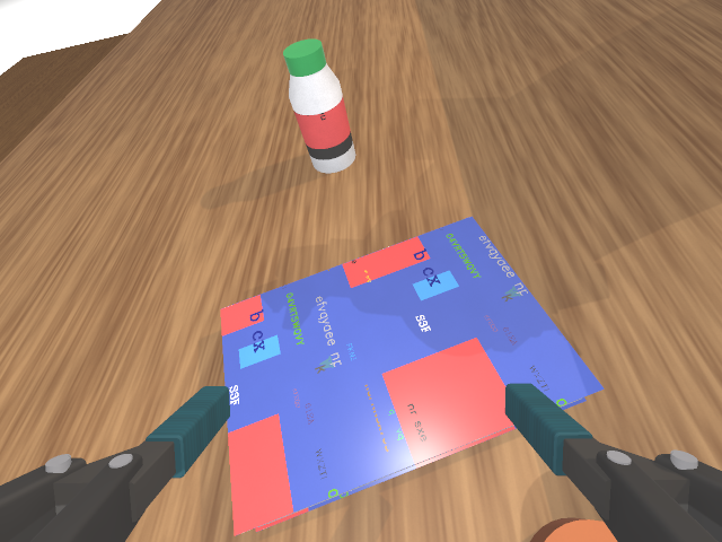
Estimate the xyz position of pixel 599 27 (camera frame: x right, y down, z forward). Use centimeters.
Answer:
(27.1, -27.6, 37.5)

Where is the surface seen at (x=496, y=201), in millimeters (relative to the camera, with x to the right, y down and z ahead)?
(105, -54, 256)

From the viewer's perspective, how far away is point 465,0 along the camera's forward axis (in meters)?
0.48

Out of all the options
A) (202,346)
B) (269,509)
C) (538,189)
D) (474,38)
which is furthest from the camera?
(474,38)

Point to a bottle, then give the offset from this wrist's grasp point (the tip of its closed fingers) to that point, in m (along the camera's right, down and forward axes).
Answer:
[319,106], offset (-0.035, -0.178, 0.137)

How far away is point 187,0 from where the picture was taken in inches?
30.40

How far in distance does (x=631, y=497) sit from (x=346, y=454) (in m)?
0.11

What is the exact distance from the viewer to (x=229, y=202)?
1.030 ft

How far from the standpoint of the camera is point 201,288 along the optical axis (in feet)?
0.85

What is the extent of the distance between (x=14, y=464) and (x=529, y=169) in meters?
0.41

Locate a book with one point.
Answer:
(381, 370)

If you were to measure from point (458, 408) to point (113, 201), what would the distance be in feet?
1.28

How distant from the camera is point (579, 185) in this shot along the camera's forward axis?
250 mm

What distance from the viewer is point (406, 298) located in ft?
0.64

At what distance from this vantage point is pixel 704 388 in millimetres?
163

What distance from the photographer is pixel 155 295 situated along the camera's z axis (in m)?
0.26

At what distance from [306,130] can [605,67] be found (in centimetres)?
30.7

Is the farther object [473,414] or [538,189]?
[538,189]
